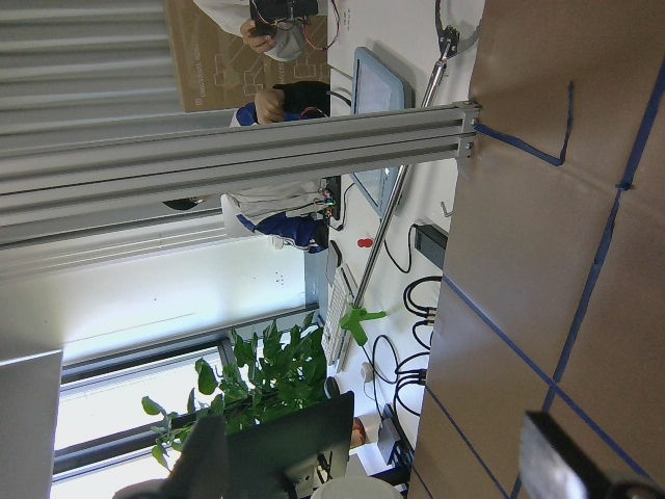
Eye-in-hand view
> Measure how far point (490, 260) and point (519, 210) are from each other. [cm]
9.0 cm
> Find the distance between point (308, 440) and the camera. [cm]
108.4 cm
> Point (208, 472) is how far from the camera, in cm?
12.5 cm
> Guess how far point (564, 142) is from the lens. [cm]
48.1 cm
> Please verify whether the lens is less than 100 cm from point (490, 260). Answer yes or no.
Yes
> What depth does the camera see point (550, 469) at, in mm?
124 mm
